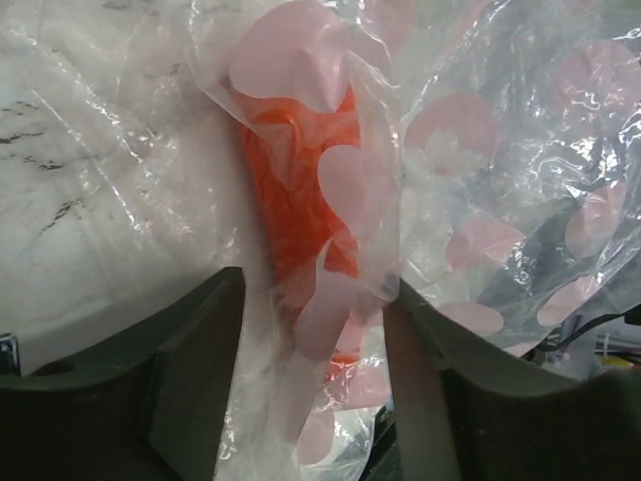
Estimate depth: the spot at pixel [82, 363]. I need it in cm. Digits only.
7.8
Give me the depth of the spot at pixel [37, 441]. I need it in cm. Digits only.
5.2
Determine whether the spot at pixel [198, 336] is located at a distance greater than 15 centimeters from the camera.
No
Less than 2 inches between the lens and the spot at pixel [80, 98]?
No
